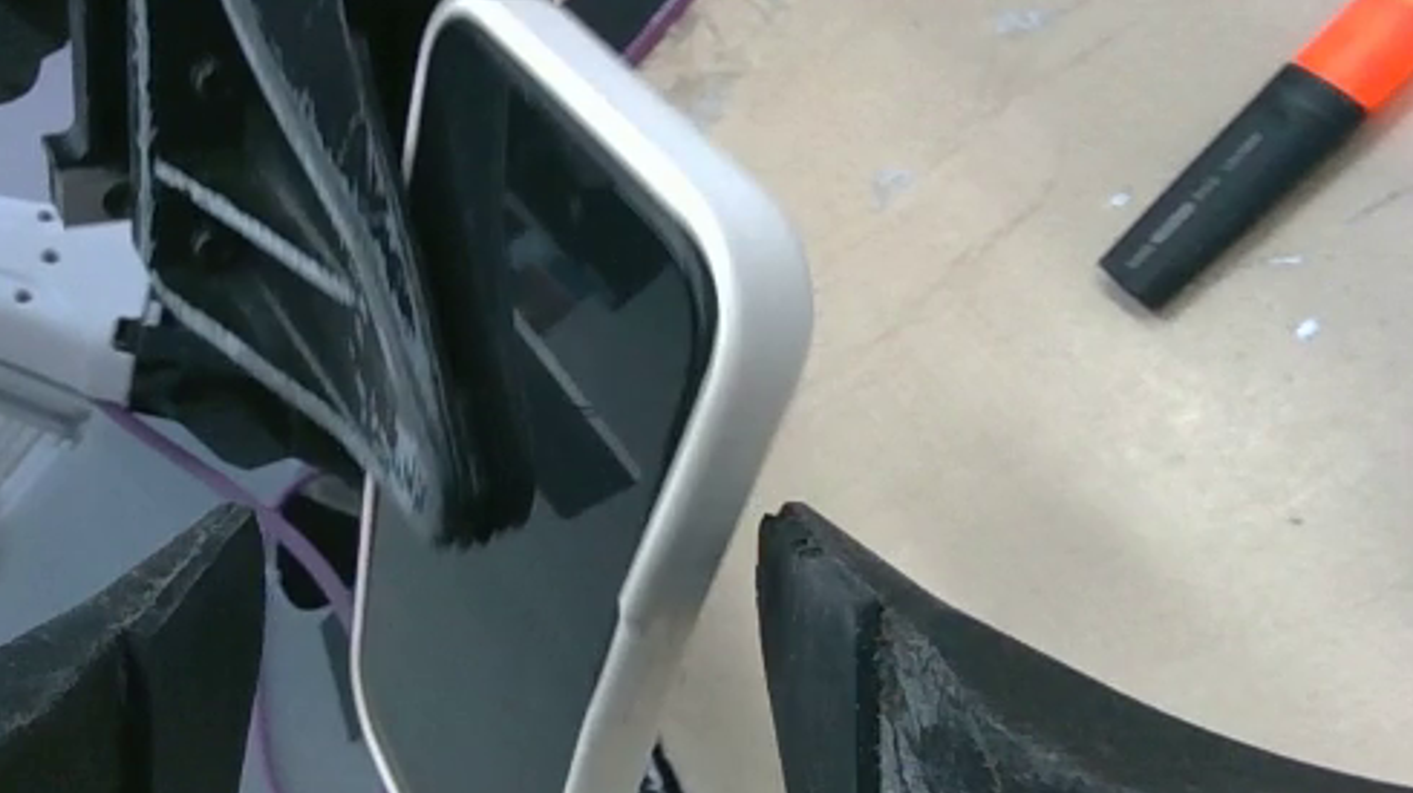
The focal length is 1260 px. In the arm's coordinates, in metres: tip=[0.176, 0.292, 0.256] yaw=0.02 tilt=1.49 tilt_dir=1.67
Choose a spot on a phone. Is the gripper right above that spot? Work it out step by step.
Phone: at (546, 520)
Going straight down, the gripper lands at: (549, 543)
Error right in the picture ≈ -0.001 m
Error up in the picture ≈ 0.003 m
Picture right, in the arm's axes = (cos(yaw), sin(yaw)) = (cos(0.02), sin(0.02)) = (1.000, 0.020)
Picture up, in the arm's axes = (-sin(yaw), cos(yaw)) = (-0.020, 1.000)
Move = error right × picture right + error up × picture up = -0.001 × (1.000, 0.020) + 0.003 × (-0.020, 1.000) = (-0.001, 0.003) m
Goal = tip + move = (0.176, 0.292) + (-0.001, 0.003) = (0.175, 0.295) m
Length of the move = √((-0.001)² + 0.003²) = 0.003 m
Lined up (within 0.02 m)? 0.003 < 0.02, so yes
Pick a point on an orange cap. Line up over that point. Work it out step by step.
Orange cap: at (1382, 38)
Going straight down, the gripper lands at: (549, 543)
Error right in the picture ≈ 0.101 m
Error up in the picture ≈ 0.187 m
Picture right, in the arm's axes = (cos(yaw), sin(yaw)) = (cos(0.02), sin(0.02)) = (1.000, 0.020)
Picture up, in the arm's axes = (-sin(yaw), cos(yaw)) = (-0.020, 1.000)
Move = error right × picture right + error up × picture up = 0.101 × (1.000, 0.020) + 0.187 × (-0.020, 1.000) = (0.097, 0.189) m
Goal = tip + move = (0.176, 0.292) + (0.097, 0.189) = (0.273, 0.481) m
Length of the move = √(0.097² + 0.189²) = 0.212 m
Lined up before the move (within 0.02 m)? 0.212 ≥ 0.02, so no
